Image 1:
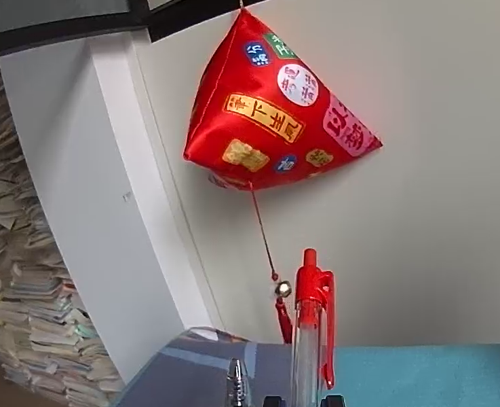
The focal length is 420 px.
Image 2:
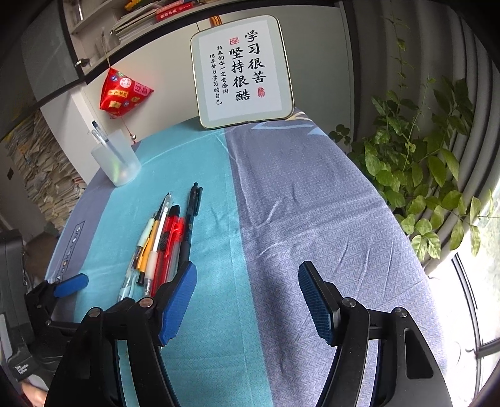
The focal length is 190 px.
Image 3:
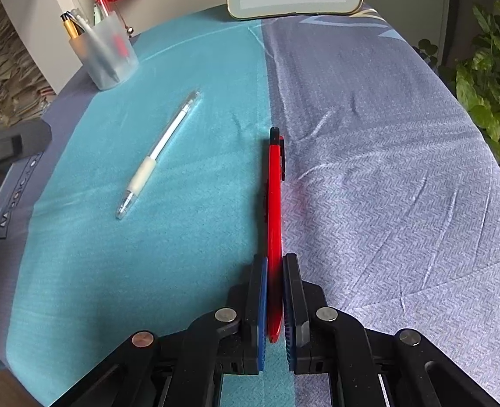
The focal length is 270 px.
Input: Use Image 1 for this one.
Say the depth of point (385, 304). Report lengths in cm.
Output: 51.1 cm from the camera.
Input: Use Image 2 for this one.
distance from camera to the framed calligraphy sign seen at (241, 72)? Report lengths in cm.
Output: Its depth is about 30.0 cm.
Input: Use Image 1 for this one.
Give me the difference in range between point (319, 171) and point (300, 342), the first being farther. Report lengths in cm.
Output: That's about 31.7 cm.
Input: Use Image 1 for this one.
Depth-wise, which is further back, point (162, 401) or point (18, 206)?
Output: Point (18, 206), I'd say.
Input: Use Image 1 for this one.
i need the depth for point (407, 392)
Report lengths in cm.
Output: 23.9 cm.
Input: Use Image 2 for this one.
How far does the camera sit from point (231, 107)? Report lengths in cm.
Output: I'd estimate 33.7 cm.
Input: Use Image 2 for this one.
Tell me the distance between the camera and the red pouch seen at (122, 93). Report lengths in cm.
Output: Somewhere near 43.6 cm.
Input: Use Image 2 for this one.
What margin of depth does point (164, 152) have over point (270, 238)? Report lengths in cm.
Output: I'd say 18.8 cm.
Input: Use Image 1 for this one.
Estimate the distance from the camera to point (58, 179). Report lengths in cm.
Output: About 61.7 cm.
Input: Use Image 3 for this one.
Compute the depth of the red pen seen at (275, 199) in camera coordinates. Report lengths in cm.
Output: Maybe 13.9 cm.
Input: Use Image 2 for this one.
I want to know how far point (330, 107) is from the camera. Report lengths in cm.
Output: The depth is 67.6 cm.
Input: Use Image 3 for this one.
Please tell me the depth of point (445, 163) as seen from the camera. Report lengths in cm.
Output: Roughly 13.1 cm.
